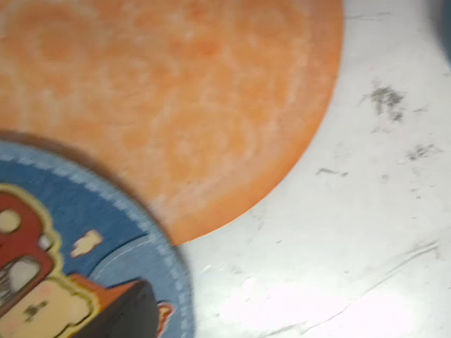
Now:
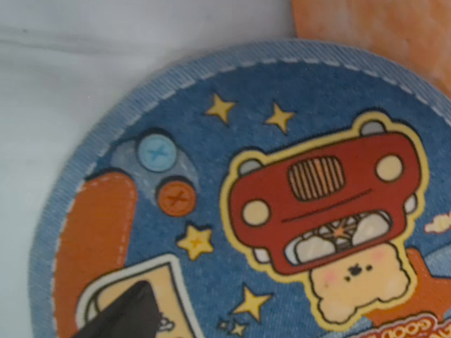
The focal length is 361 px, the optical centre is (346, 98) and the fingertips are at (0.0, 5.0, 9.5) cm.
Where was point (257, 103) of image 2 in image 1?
out of view
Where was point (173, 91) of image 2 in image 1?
out of view
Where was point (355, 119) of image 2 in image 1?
out of view
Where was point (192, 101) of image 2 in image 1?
out of view
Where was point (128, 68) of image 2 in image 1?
out of view
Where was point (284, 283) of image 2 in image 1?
out of view
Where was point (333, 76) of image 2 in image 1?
out of view
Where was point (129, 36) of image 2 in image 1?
out of view
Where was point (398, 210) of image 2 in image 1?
[38, 250]
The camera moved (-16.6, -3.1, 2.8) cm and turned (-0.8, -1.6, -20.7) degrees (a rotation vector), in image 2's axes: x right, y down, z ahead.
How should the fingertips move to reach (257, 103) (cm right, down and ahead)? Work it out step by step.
Match in image 1: out of view, so can't triangulate
Depth by eye: about 12.2 cm
Right of the camera = (x - centre x) * depth / focal length = (257 - 346) * 12.2 / 361 = -3.0 cm
Down from the camera = (y - centre y) * depth / focal length = (103 - 98) * 12.2 / 361 = 0.2 cm
Offset = (right, down, depth) - fingertips = (-3.0, 0.2, 12.2) - (0.0, 5.0, 9.5) = (-3.0, -4.8, 2.7) cm
Would closing now pinch that exact spot? no
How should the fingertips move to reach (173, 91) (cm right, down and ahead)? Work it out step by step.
Match in image 1: out of view, so can't triangulate
Depth by eye: about 11.7 cm
Right of the camera = (x - centre x) * depth / focal length = (173 - 346) * 11.7 / 361 = -5.6 cm
Down from the camera = (y - centre y) * depth / focal length = (91 - 98) * 11.7 / 361 = -0.2 cm
Offset = (right, down, depth) - fingertips = (-5.6, -0.2, 11.7) - (0.0, 5.0, 9.5) = (-5.6, -5.2, 2.2) cm
Would closing now pinch that exact spot? no
